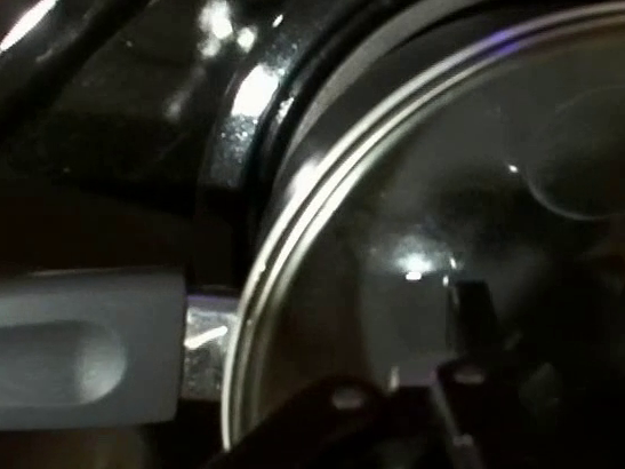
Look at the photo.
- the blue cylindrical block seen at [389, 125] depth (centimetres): Not in view
